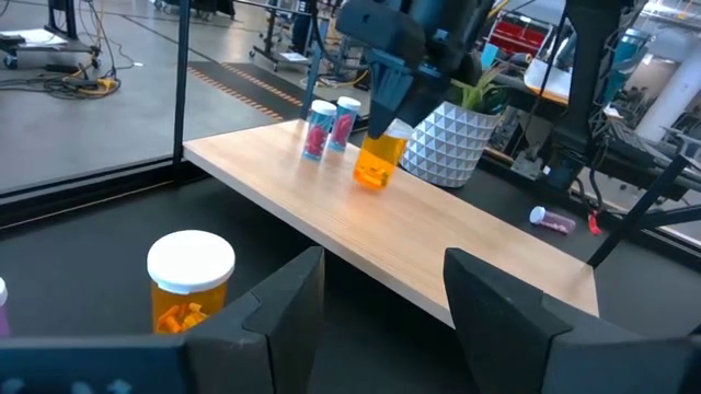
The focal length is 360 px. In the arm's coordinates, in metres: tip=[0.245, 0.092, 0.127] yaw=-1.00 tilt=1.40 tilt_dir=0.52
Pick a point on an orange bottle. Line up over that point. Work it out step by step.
Orange bottle: pixel (190, 280)
Spot straight below the gripper: below the picture
Offset right in the picture ≈ -0.075 m
Offset up in the picture ≈ 0.049 m
Picture right, in the arm's axes = (cos(yaw), sin(yaw)) = (cos(-1.00), sin(-1.00)) = (0.540, -0.841)
Picture up, in the arm's axes = (-sin(yaw), cos(yaw)) = (0.841, 0.540)
Move = offset right * picture right + offset up * picture up = -0.075 * (0.540, -0.841) + 0.049 * (0.841, 0.540) = (0.001, 0.090) m
Target = tip + move = (0.245, 0.092) + (0.001, 0.090) = (0.246, 0.182) m
Length of the move = sqrt(0.001^2 + 0.090^2) = 0.090 m
Already lined up (within 0.02 m)? 0.090 >= 0.02, so no
